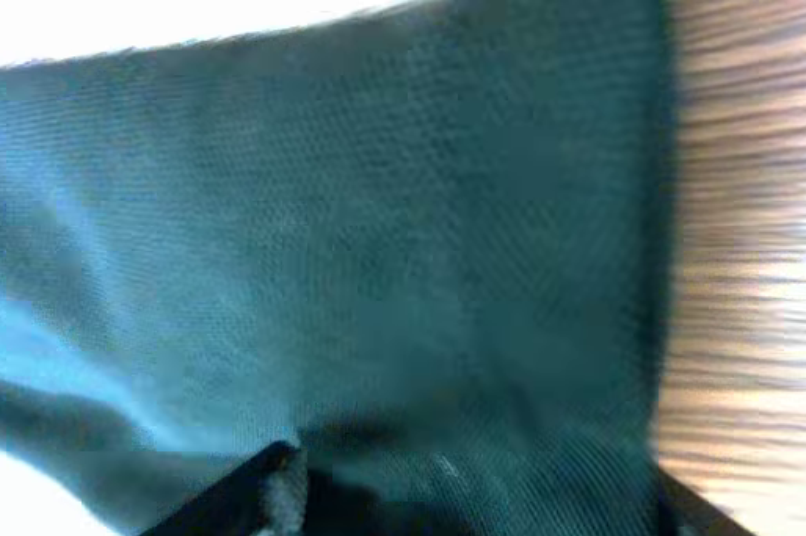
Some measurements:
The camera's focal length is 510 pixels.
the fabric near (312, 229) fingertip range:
0.05 m
